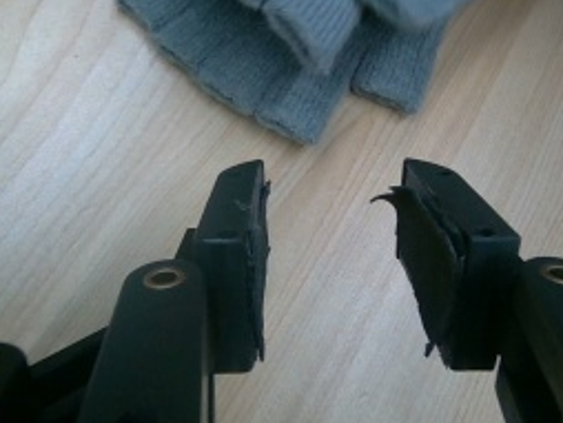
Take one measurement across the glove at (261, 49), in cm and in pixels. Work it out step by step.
Physical size ≈ 11.9 cm
Opposite edges: (120, 7), (420, 97)
Size in pixels = √((420 − 120)² + (97 − 7)²) = 313 px
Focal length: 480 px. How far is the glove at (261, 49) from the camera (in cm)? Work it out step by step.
Distance from the camera = focal length × physical size / size in pixels = 480 × 11.9 / 313 = 18.2 cm
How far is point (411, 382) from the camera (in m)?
0.165
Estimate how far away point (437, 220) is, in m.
0.088
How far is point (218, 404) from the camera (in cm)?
14.9
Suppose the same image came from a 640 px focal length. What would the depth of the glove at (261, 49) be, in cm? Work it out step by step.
Distance from the camera = focal length × physical size / size in pixels = 640 × 11.9 / 313 = 24.3 cm
